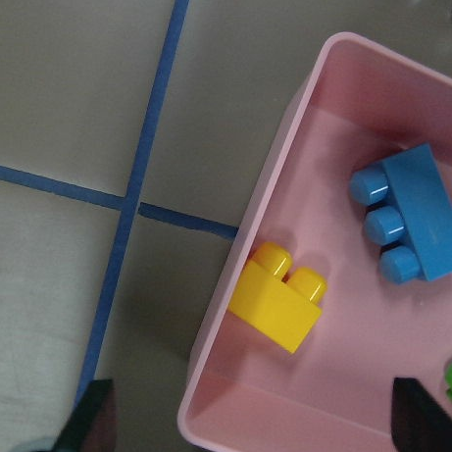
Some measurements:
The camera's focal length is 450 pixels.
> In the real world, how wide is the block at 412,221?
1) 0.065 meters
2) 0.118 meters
1)
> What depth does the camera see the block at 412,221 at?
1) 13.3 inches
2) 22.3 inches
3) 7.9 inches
1)
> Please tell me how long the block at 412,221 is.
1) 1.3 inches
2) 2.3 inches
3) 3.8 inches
3)
